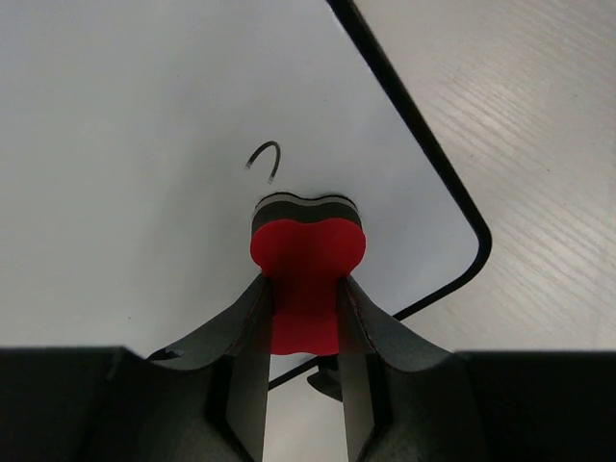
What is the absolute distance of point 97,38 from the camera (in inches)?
3.71

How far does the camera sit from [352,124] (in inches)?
4.47

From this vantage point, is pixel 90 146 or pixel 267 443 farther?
pixel 267 443

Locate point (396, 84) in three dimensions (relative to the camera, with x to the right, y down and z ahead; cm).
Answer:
(2.6, -4.6, 11.2)

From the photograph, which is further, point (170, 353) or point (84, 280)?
point (84, 280)

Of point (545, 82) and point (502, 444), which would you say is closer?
point (502, 444)

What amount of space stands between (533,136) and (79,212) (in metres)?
0.192

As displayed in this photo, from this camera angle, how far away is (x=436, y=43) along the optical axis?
0.180 m

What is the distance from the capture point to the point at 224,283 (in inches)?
5.88

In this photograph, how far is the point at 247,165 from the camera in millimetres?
119

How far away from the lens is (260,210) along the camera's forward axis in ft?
0.419

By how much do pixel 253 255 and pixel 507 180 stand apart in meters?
0.131

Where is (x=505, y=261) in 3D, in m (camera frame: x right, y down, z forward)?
(0.097, 0.012, 0.187)

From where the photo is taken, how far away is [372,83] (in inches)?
4.23

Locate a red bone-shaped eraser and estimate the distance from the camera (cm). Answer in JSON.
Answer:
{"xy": [306, 264], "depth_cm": 12.9}

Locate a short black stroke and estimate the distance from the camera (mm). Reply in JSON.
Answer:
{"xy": [277, 149], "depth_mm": 117}

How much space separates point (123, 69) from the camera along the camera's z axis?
99mm

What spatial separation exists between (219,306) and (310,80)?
9.7cm
